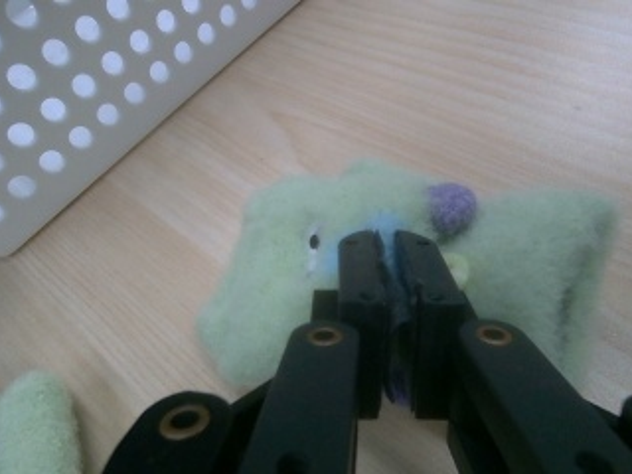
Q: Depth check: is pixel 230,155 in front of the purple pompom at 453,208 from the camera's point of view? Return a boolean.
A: False
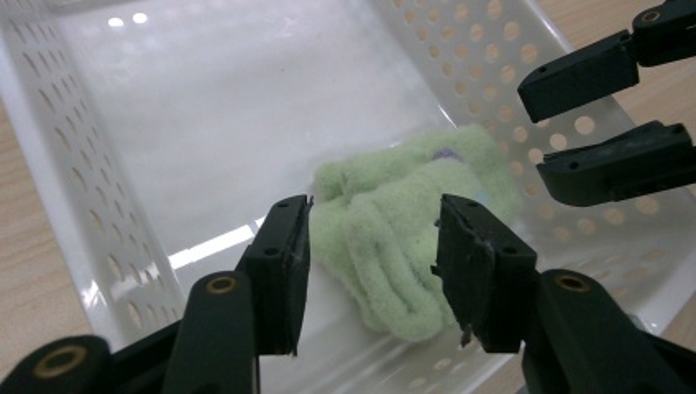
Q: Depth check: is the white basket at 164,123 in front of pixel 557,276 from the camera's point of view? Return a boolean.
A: False
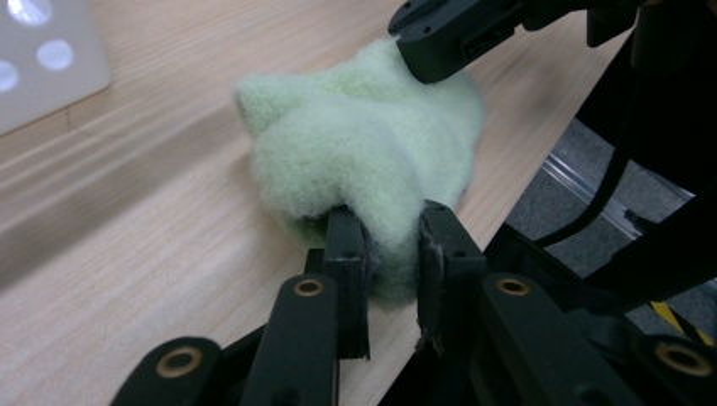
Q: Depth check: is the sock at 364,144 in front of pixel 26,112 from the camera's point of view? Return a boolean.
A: True
